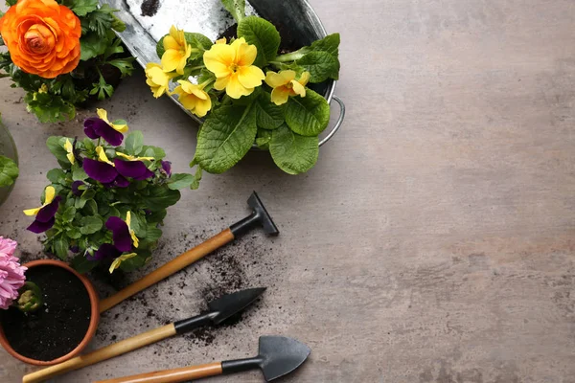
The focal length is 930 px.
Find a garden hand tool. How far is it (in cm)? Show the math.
Position in the image: (199, 251)
Endpoints: (100, 308), (266, 213)
Apparent span = sqrt((266 - 100)^2 + (308 - 213)^2) = 191 px
True span: about 15.0 cm
Depth = focal length * true span / apparent span = 930 * 15.0 / 191 = 73.0 cm
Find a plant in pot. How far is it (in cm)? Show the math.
Position in the image: (106, 197)
Endpoints: (74, 266), (135, 132)
Apparent span = sqrt((135 - 74)^2 + (266 - 132)^2) = 147 px
True span: about 10.2 cm
Depth = focal length * true span / apparent span = 930 * 10.2 / 147 = 64.5 cm
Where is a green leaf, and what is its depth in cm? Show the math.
Position in the image: (225, 138)
Endpoints: (203, 168), (250, 105)
Apparent span = sqrt((250 - 203)^2 + (168 - 105)^2) = 79 px
True span: about 5.9 cm
Depth = focal length * true span / apparent span = 930 * 5.9 / 79 = 69.5 cm
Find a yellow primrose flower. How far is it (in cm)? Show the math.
Position in the image: (234, 67)
Endpoints: (216, 44), (252, 91)
Apparent span = sqrt((252 - 216)^2 + (91 - 44)^2) = 59 px
True span: about 4.1 cm
Depth = focal length * true span / apparent span = 930 * 4.1 / 59 = 64.6 cm
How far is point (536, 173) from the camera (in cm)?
77.0
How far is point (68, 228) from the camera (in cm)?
63.7
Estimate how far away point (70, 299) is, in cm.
69.8
